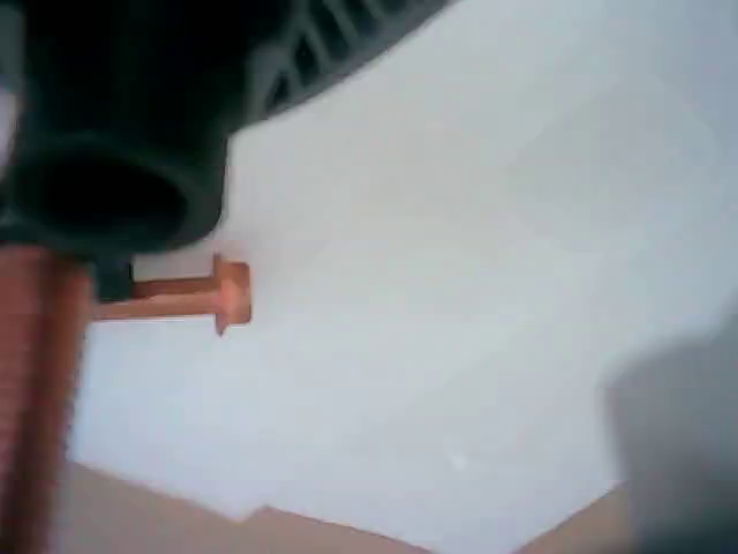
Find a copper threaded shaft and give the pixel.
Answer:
(40, 392)

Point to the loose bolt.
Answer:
[185,296]

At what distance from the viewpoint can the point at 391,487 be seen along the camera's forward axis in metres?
0.176

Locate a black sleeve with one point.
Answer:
(105, 173)
